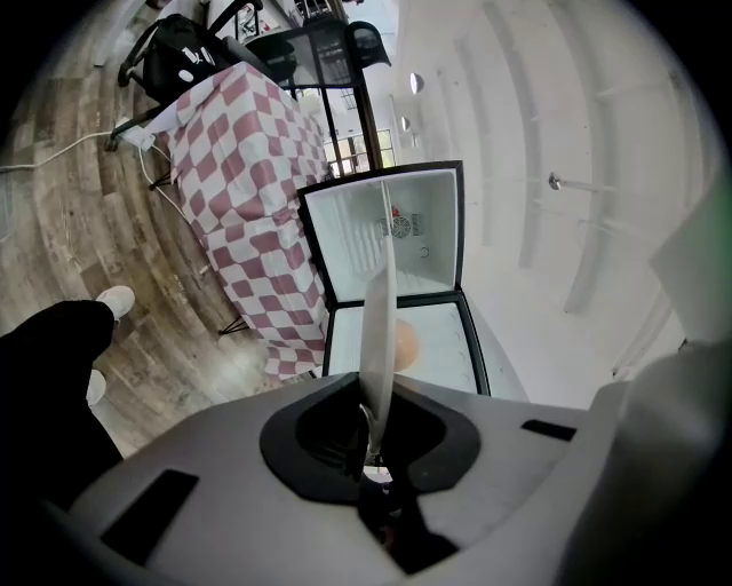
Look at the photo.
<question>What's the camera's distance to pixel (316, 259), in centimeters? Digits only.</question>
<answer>53.8</answer>
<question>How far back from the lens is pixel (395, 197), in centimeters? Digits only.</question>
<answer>58.1</answer>
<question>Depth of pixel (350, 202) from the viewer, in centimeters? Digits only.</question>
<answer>60.7</answer>
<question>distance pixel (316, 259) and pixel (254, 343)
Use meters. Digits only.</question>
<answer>0.931</answer>
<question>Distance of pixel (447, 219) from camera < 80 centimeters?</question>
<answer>Yes</answer>
